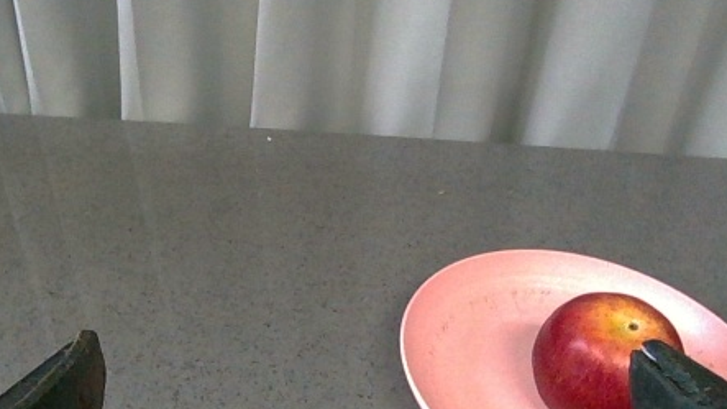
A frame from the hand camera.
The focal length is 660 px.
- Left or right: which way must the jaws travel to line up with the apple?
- Right, I think.
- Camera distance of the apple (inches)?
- Maybe 13.9 inches.
